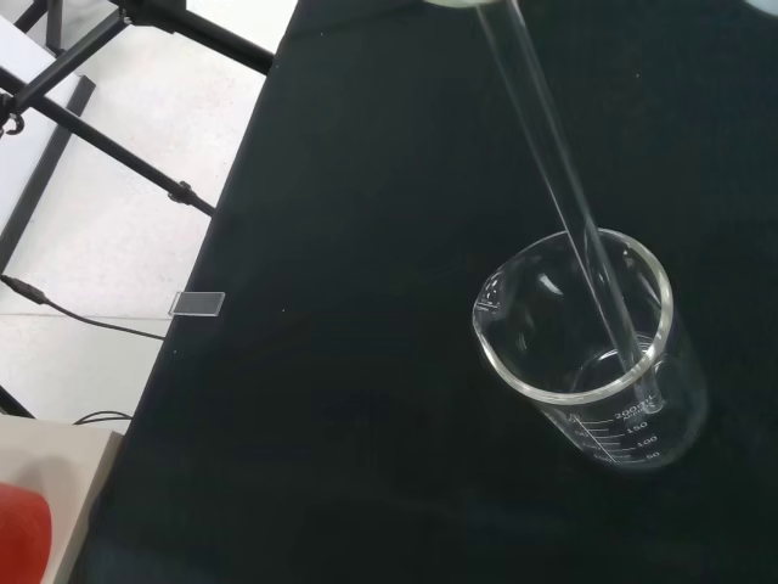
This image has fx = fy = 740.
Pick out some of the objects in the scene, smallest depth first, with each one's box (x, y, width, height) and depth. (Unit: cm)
1. clear glass beaker: [473, 230, 234, 240], 30.5 cm
2. red object: [0, 483, 52, 101], 47.5 cm
3. white box: [0, 415, 122, 169], 50.6 cm
4. black metal tripod: [0, 0, 274, 217], 65.6 cm

